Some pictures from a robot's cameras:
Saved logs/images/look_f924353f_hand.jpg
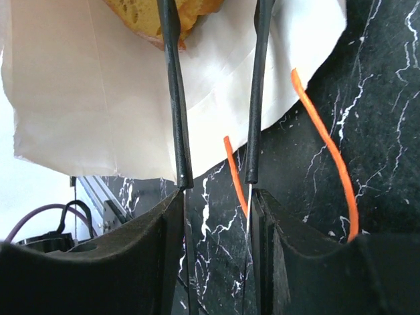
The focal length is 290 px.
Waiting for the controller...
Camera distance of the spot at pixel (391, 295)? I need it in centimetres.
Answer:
The spot at pixel (391, 295) is at a depth of 2.9 centimeters.
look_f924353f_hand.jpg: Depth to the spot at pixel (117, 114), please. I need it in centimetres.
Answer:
Measured from the camera, the spot at pixel (117, 114) is 22.7 centimeters away.
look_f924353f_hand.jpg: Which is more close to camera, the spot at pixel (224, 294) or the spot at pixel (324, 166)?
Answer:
Comparing the spot at pixel (224, 294) and the spot at pixel (324, 166), the smaller distance from the camera belongs to the spot at pixel (324, 166).
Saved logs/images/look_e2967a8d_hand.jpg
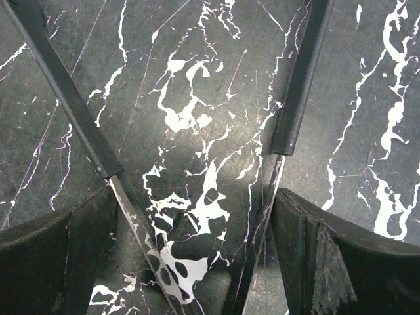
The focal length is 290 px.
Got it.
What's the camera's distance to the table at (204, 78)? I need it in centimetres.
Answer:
The camera is separated from the table at (204, 78) by 15.6 centimeters.
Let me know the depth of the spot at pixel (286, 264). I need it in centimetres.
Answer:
The camera's distance to the spot at pixel (286, 264) comes out to 12.2 centimeters.
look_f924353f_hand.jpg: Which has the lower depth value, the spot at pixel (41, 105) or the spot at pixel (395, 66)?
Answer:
Between the spot at pixel (41, 105) and the spot at pixel (395, 66), the one closer to the camera is the spot at pixel (395, 66).
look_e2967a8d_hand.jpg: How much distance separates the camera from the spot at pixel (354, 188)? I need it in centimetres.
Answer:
Judging by eye, the spot at pixel (354, 188) is 16.1 centimeters from the camera.
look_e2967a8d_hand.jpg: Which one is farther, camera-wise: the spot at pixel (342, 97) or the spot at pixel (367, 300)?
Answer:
Given the spot at pixel (342, 97) and the spot at pixel (367, 300), the farther one from the lens is the spot at pixel (342, 97).
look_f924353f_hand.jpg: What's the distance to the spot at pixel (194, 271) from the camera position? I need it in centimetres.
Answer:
The spot at pixel (194, 271) has a depth from the camera of 27.5 centimeters.
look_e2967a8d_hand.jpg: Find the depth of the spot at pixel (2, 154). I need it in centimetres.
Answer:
The distance from the camera to the spot at pixel (2, 154) is 15.0 centimeters.
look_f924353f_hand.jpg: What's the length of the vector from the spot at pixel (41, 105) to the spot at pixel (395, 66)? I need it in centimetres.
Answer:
distance from the spot at pixel (41, 105) to the spot at pixel (395, 66) is roughly 20.2 centimeters
